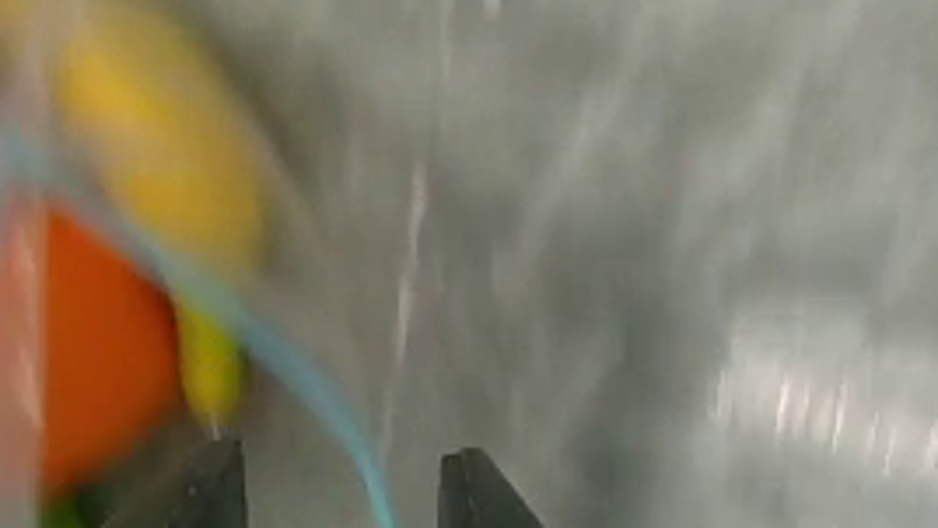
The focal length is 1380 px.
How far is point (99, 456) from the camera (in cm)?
32.6
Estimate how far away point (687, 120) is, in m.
0.25
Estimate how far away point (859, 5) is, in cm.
22.7
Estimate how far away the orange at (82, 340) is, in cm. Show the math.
Physical size ≈ 5.7 cm
Opposite edges: (42, 486), (108, 246)
Size in the image = √((108 − 42)² + (486 − 246)²) = 249 px
Distance = focal length × physical size / size in the image = 1380 × 5.7 / 249 = 31.6 cm
